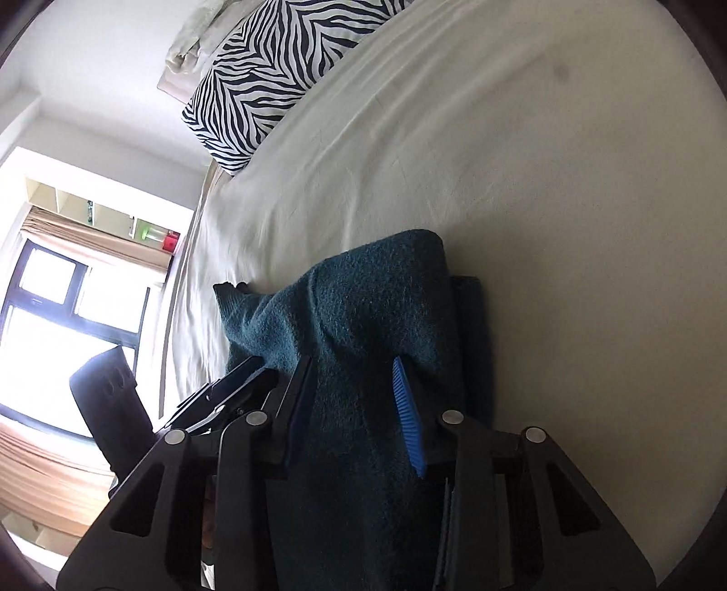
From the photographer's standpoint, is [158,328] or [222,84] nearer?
[222,84]

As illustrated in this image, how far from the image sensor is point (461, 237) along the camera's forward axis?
158 mm

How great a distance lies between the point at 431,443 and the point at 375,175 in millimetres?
215

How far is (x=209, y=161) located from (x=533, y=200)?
2183 mm

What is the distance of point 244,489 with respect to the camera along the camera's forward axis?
0.046m

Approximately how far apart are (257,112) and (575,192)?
563mm

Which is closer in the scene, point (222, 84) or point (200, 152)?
point (222, 84)

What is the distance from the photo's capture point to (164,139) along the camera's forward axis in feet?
4.762

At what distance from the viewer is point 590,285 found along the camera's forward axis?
98mm

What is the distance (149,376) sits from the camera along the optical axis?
5.559 feet

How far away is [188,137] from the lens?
1495 millimetres

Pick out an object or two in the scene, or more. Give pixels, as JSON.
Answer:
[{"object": "sweater", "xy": [377, 309]}, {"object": "blind", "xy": [98, 240]}]

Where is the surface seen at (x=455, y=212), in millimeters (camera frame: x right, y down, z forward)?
(63, -51, 166)

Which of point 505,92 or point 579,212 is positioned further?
point 505,92

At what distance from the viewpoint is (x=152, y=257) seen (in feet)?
6.434

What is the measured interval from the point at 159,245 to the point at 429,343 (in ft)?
8.538

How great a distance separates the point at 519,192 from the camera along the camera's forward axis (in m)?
0.135

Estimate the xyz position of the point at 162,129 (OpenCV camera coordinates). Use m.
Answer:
(-1.339, -1.130, 1.370)
